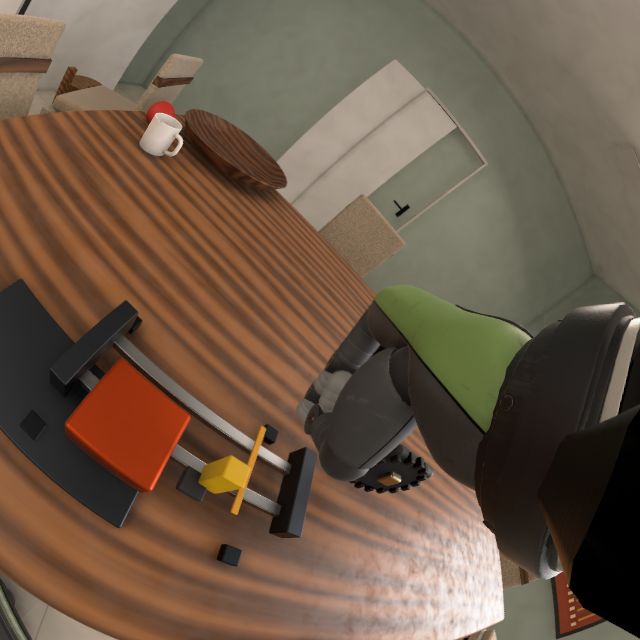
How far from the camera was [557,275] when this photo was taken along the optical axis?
9.447ft

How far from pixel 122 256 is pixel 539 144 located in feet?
12.492

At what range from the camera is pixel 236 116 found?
2.537m

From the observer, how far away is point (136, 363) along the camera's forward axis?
25.7 centimetres

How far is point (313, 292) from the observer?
2.451 ft

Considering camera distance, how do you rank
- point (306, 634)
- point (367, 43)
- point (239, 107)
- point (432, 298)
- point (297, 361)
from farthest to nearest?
point (239, 107)
point (367, 43)
point (297, 361)
point (306, 634)
point (432, 298)

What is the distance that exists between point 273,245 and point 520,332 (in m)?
0.714

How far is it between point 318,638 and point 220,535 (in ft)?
0.696

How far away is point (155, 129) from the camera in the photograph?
0.473 meters

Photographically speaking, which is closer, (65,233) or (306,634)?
(306,634)

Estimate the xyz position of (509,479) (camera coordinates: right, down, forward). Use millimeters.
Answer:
(32, 27, 36)

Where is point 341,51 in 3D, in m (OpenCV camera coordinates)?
(0.222, -2.775, 2.019)

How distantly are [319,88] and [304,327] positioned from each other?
2946mm

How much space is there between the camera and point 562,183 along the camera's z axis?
2269 mm

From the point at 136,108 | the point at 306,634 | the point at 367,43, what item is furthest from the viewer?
the point at 367,43

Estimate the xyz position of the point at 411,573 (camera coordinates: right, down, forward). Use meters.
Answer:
(0.183, 0.506, 0.390)

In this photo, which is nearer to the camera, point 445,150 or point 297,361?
point 297,361

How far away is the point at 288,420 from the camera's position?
431 millimetres

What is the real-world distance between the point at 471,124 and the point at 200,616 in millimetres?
3587

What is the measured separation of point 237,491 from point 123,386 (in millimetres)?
158

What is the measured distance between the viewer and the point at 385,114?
7.464 ft

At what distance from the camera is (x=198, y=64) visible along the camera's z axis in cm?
89.2
